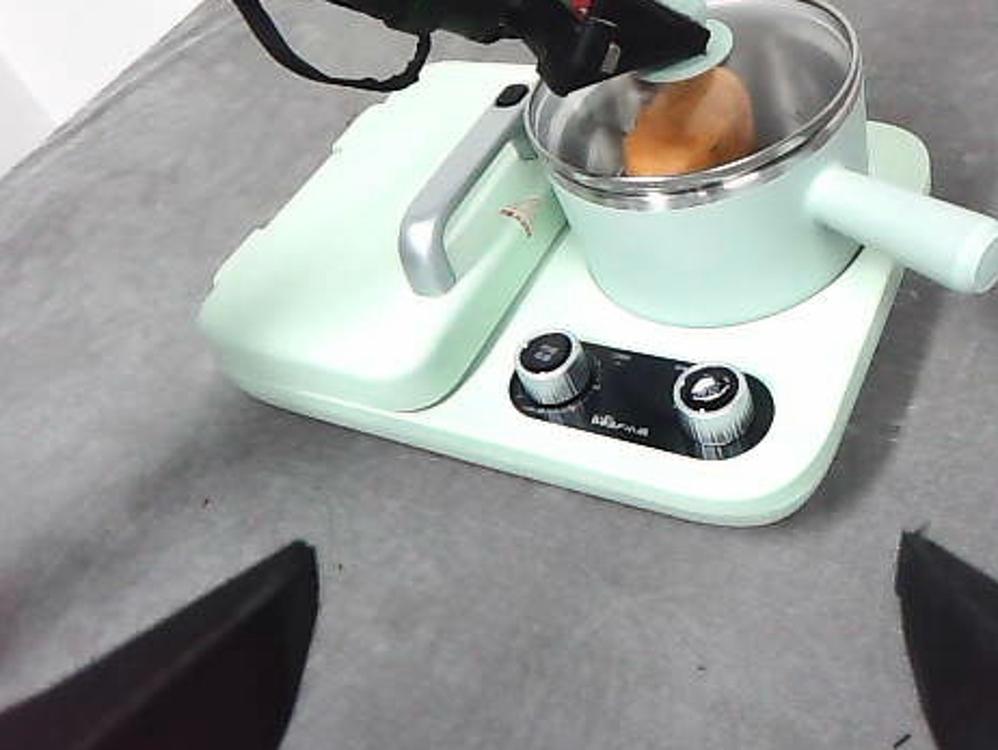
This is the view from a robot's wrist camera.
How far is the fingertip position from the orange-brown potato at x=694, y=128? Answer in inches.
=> About 13.7 in from the orange-brown potato at x=694, y=128.
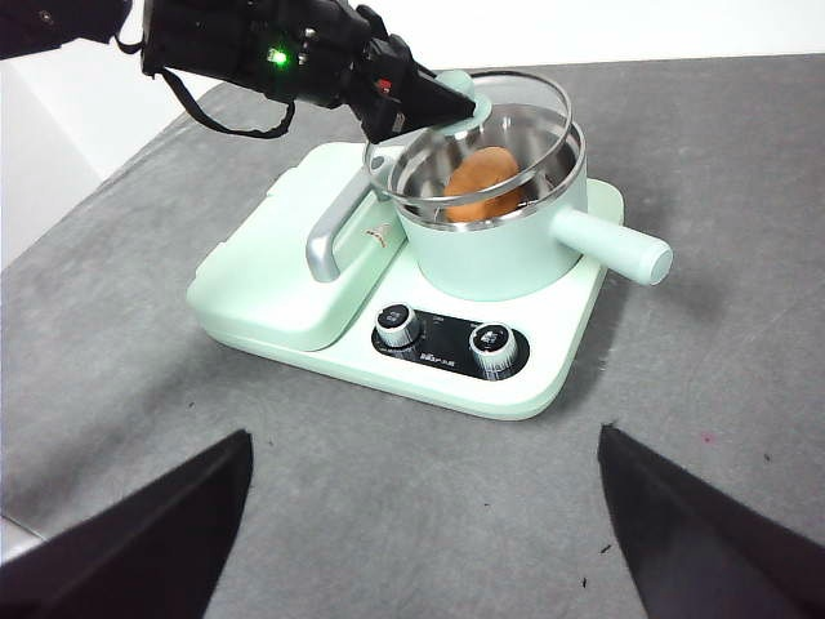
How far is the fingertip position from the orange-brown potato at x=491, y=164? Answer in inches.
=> About 14.2 in from the orange-brown potato at x=491, y=164.
